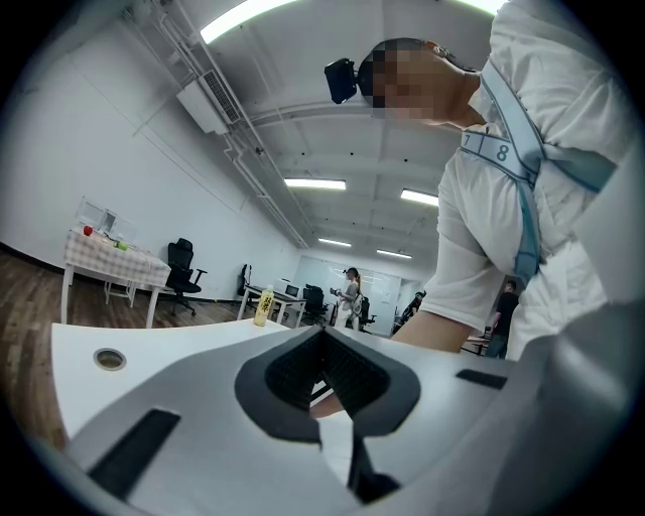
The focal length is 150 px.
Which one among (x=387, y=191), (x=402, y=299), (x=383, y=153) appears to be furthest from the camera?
(x=402, y=299)

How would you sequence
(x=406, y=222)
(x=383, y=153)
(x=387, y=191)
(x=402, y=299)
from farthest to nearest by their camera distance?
(x=402, y=299)
(x=406, y=222)
(x=387, y=191)
(x=383, y=153)

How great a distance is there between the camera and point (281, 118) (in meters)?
1.74

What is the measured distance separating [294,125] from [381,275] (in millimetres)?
5198

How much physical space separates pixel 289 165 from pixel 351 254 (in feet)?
12.22

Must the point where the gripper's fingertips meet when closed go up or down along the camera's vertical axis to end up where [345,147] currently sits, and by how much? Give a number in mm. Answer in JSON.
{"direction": "up", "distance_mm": 2143}

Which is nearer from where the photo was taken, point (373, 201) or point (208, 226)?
point (208, 226)

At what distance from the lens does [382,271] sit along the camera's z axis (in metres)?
5.45

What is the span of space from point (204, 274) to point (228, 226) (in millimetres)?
1187

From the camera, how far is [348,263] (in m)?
5.68

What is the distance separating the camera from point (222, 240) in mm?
3018

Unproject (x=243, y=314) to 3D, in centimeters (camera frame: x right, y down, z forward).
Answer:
(-177.3, 130.3, 306.5)

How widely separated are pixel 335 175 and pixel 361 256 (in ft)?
10.60

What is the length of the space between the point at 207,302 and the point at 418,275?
21.911 feet

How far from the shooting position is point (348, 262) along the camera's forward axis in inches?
224.07

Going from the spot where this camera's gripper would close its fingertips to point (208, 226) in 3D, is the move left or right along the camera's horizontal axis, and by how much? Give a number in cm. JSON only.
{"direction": "left", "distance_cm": 229.5}

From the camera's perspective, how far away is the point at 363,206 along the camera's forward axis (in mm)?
4182

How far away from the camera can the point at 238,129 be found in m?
1.96

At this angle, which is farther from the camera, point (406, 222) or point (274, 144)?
point (406, 222)

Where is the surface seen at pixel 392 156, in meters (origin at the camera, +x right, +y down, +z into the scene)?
(1.301, -1.869, 2.384)

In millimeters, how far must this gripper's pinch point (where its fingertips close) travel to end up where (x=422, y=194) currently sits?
2696

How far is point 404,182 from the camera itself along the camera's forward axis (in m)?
2.88

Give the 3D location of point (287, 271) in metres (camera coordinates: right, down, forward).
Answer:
(-1.381, 0.582, 5.919)

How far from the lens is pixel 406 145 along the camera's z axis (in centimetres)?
206.5

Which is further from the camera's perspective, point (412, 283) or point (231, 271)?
point (412, 283)

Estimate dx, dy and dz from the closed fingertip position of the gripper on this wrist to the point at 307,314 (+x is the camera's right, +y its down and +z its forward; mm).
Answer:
(-494, 1873, 4729)

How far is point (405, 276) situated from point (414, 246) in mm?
1277
